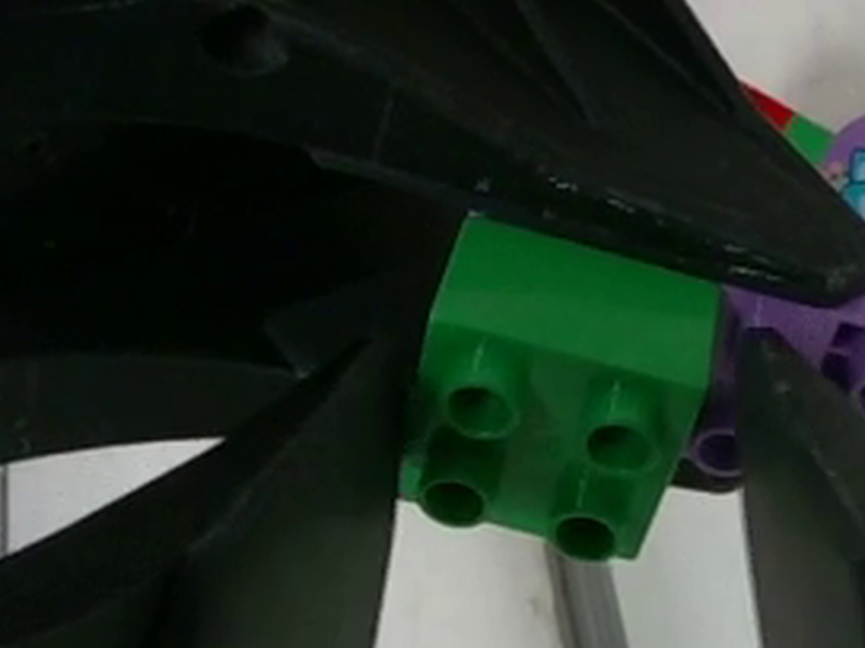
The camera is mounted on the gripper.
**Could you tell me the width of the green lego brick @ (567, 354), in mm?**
~31 mm

